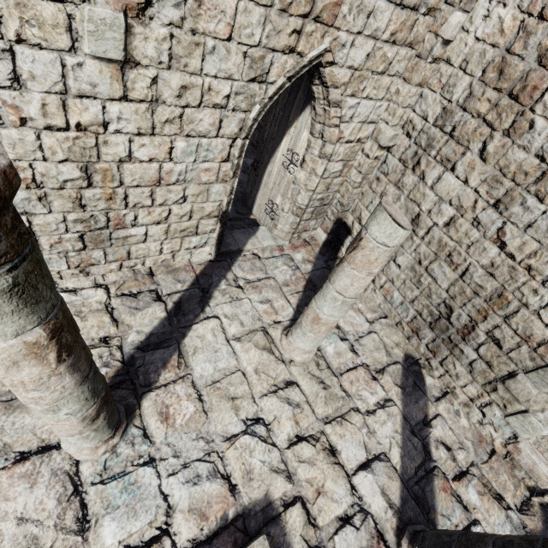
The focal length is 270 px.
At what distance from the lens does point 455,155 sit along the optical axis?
495 centimetres

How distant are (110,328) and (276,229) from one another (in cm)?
440

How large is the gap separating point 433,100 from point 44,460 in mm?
8244

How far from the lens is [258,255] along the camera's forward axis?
22.6 feet

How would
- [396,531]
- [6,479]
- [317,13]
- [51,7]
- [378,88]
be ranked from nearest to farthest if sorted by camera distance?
[51,7]
[6,479]
[317,13]
[396,531]
[378,88]

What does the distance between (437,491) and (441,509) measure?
23 centimetres

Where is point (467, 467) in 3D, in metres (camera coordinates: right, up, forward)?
(3.50, -3.48, 4.94)

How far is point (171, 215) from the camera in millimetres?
5129

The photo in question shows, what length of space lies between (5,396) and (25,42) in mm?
4248

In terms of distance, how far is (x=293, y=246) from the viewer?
750 cm

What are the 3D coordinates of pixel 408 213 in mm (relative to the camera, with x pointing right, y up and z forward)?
(2860, 1288, 5848)

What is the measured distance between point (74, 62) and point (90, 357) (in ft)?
10.4

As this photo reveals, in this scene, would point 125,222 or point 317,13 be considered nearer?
point 317,13

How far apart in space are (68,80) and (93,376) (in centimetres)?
324

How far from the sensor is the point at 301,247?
7.54m

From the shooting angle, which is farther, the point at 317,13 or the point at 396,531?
the point at 396,531

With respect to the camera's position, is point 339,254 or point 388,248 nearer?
point 388,248

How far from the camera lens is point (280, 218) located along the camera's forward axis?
7012 mm

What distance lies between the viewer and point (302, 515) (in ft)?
12.4

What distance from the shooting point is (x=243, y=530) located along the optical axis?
11.5 feet

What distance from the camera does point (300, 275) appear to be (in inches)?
270

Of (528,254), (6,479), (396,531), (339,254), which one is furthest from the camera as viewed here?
(339,254)

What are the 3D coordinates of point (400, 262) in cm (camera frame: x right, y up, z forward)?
(286, 26, 621)
